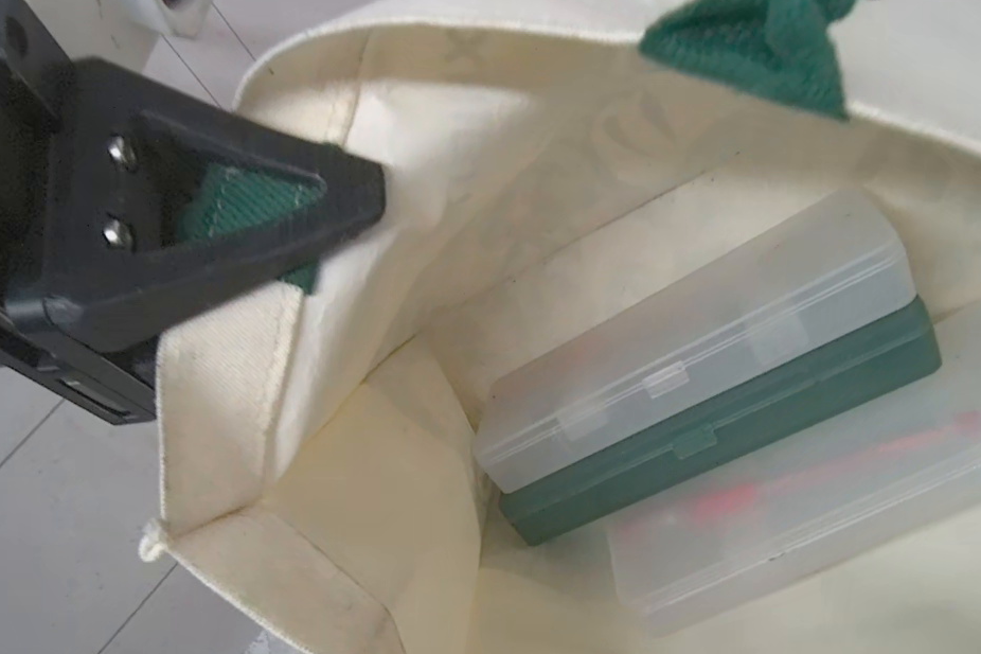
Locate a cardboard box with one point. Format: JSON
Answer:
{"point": null}
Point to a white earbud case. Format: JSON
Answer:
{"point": null}
